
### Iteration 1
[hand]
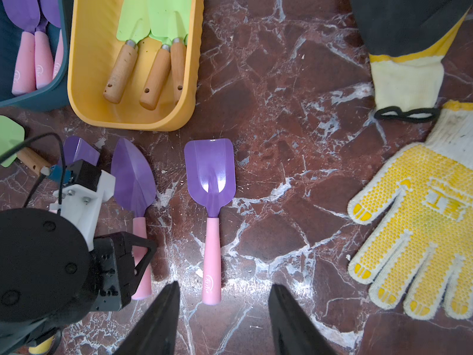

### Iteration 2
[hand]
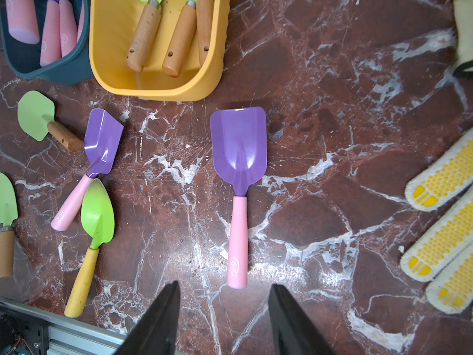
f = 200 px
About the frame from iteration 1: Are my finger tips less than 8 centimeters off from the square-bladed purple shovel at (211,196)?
no
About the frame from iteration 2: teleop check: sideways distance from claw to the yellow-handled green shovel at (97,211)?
left 21 centimeters
